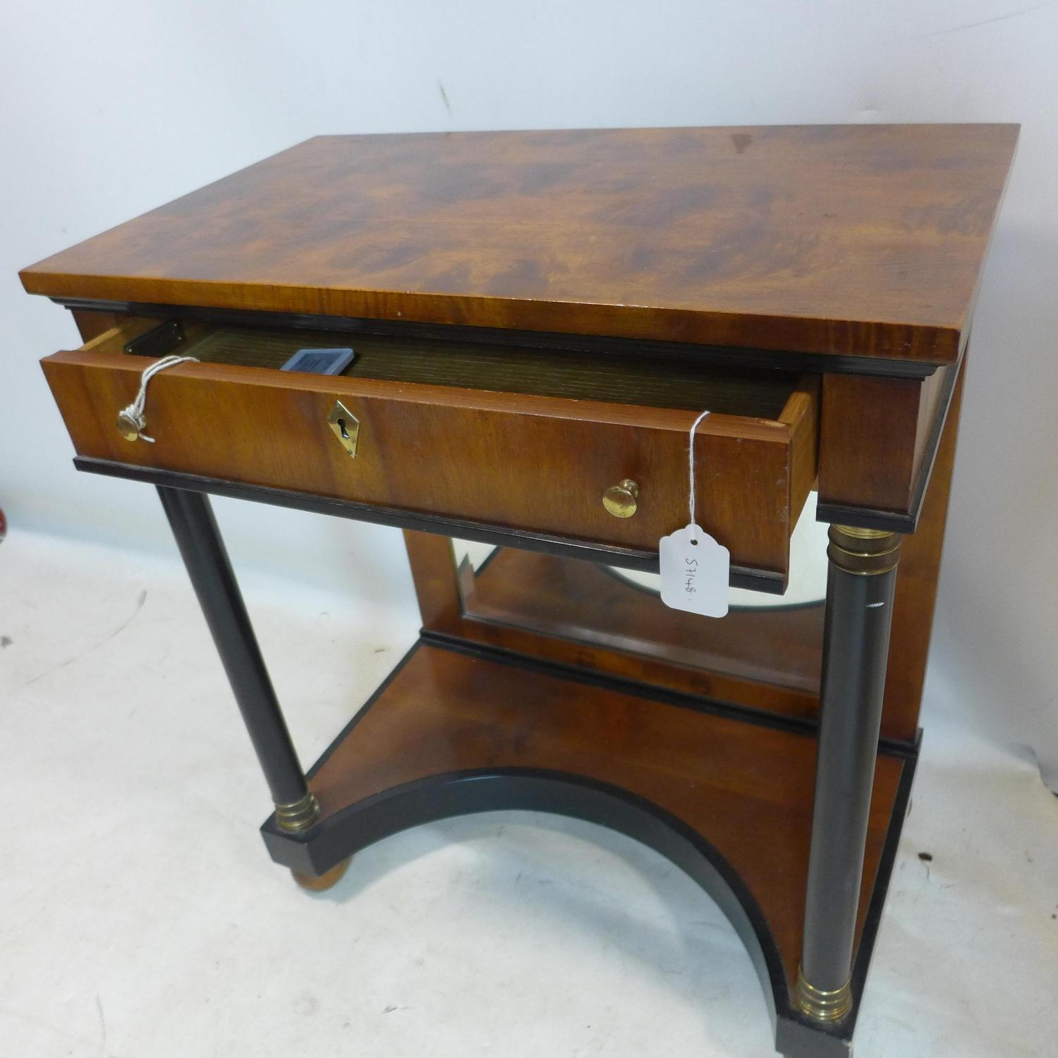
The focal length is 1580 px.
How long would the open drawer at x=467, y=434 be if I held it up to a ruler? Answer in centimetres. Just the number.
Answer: 49.4
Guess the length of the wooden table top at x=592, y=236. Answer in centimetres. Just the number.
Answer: 66.5
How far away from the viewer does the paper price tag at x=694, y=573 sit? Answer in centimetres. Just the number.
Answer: 96.8
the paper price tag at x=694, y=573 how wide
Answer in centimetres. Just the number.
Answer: 4.5
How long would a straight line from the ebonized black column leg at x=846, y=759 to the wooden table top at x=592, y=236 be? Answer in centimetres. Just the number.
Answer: 39.2
